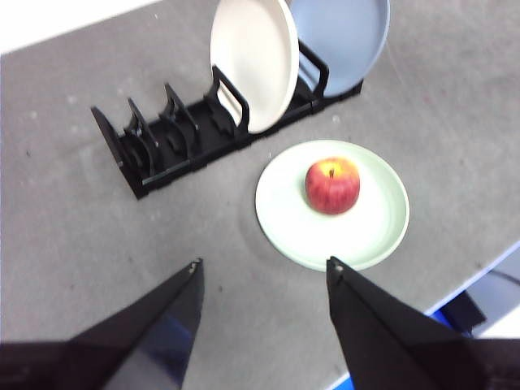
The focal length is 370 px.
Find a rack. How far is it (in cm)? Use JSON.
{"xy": [156, 152], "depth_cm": 50.8}
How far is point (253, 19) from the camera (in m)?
0.527
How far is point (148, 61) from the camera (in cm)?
68.9
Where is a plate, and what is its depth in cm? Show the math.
Location: (361, 236)
Edge pixels: (256, 205), (408, 205)
Size in the image = 408 − 256 = 152 px
Actual size ≈ 20.1 cm
Depth = focal length × actual size ÷ size in the image = 370 × 20.1 ÷ 152 = 48.9 cm
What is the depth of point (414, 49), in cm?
68.6
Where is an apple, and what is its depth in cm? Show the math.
Location: (333, 176)
Edge pixels: (332, 157), (332, 214)
Size in the image = 214 − 157 = 57 px
Actual size ≈ 7.5 cm
Depth = focal length × actual size ÷ size in the image = 370 × 7.5 ÷ 57 = 48.7 cm
